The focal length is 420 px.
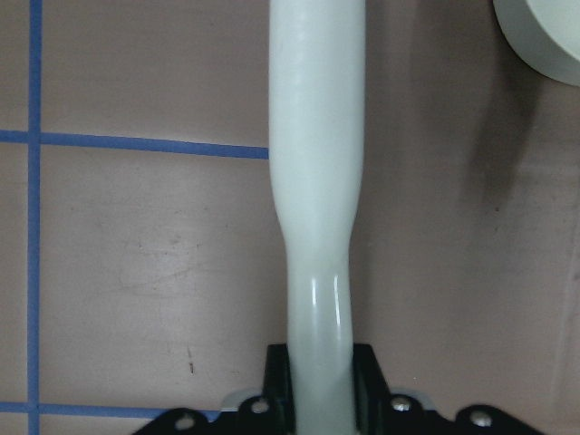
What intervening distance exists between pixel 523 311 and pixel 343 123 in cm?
32.1

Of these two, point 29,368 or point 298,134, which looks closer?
point 298,134

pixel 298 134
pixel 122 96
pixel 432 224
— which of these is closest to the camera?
pixel 298 134

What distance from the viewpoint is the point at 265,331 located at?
37.9cm

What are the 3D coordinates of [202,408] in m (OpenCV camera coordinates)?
(-0.082, 0.173, 0.383)

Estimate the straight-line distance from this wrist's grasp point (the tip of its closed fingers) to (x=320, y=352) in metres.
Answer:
0.014

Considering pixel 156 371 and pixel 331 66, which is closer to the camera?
pixel 331 66

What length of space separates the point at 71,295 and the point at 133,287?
55 mm

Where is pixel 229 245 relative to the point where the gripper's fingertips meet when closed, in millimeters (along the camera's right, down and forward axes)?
(-67, -35, 208)

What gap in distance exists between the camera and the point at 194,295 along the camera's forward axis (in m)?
0.372

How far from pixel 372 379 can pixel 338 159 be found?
8.0 cm

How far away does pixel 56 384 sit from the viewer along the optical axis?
0.374 metres

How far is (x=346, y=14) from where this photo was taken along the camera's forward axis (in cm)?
16.8

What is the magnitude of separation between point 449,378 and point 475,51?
295 mm

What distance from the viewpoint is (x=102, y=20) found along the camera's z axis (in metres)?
0.343

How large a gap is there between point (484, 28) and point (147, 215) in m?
0.330

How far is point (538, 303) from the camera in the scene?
38.8 centimetres

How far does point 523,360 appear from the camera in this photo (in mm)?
393

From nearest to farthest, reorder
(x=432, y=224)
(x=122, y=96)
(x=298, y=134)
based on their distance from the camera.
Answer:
(x=298, y=134) < (x=122, y=96) < (x=432, y=224)

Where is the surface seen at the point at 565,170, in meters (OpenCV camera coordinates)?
(0.244, -0.043, 0.376)

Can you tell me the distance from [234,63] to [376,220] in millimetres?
181

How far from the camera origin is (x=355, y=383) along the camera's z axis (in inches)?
5.43

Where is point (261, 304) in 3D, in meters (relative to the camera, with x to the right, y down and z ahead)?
(-0.028, 0.076, 0.376)

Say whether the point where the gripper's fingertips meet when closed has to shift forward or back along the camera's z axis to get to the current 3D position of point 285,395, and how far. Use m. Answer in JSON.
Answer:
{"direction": "back", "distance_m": 0.039}

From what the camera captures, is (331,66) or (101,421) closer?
(331,66)

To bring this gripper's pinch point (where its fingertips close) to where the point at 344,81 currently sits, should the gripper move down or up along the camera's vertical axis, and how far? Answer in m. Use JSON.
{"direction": "up", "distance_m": 0.112}

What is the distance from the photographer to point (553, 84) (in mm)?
367
